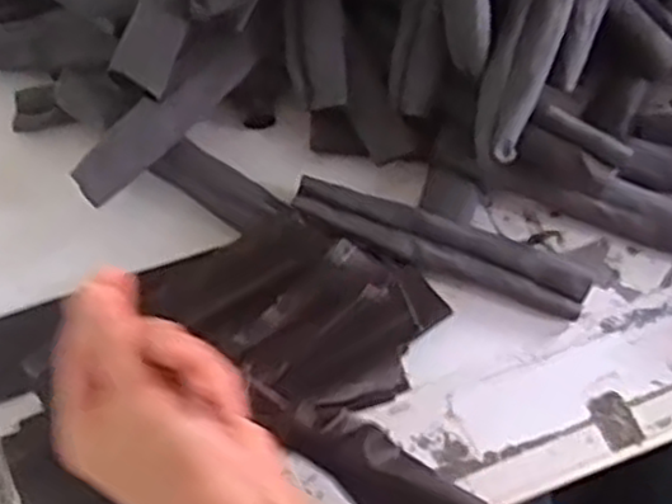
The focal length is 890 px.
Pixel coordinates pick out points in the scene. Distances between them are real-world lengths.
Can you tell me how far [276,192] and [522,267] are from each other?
0.531ft

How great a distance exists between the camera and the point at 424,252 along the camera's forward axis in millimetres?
556

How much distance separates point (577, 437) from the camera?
0.537 m

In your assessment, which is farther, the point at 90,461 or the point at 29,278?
the point at 29,278

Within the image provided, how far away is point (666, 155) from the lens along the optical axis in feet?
1.883

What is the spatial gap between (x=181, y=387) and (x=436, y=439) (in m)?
0.199

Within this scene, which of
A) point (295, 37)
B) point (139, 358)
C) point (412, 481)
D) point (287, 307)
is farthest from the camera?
point (295, 37)

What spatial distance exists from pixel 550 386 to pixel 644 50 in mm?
226

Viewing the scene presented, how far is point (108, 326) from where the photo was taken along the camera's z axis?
377 mm

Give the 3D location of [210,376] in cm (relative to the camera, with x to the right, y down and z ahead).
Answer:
(-5.4, 5.4, 38.0)

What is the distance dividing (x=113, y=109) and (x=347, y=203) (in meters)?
0.166

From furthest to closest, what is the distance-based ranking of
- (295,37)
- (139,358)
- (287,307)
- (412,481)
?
(295,37), (287,307), (412,481), (139,358)

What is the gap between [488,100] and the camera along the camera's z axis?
21.24 inches

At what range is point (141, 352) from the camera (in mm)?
376

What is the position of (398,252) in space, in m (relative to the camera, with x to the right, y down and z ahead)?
(0.038, 0.000, 0.558)

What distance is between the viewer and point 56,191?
1.868 feet

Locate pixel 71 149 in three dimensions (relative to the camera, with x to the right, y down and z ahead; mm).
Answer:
(-175, -68, 580)

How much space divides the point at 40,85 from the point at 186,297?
0.204 m

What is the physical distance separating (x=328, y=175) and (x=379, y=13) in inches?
4.30

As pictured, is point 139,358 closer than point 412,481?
Yes

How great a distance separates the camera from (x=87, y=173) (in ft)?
1.769

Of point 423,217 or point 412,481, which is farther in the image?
point 423,217

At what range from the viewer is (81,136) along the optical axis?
582mm
